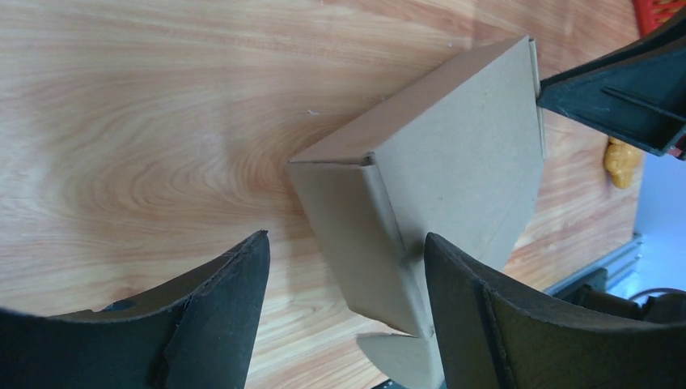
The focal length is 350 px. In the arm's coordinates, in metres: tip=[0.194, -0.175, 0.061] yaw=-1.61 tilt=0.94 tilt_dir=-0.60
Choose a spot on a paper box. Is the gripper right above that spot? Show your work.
Paper box: pixel (429, 166)
Going straight down, the gripper lands at: (345, 238)
Offset right in the image ≈ 0.031 m
Offset up in the image ≈ 0.031 m
Image right, in the arm's axes = (cos(yaw), sin(yaw)) = (cos(-1.61), sin(-1.61)) = (-0.039, -0.999)
Image up, in the arm's axes = (-sin(yaw), cos(yaw)) = (0.999, -0.039)
Move = offset right × image right + offset up × image up = 0.031 × (-0.039, -0.999) + 0.031 × (0.999, -0.039) = (0.030, -0.032) m
New position = tip + move = (0.194, -0.175) + (0.030, -0.032) = (0.224, -0.207) m
Distance to move = √(0.030² + (-0.032)²) = 0.044 m
Lined up (within 0.02 m)? 0.044 ≥ 0.02, so no
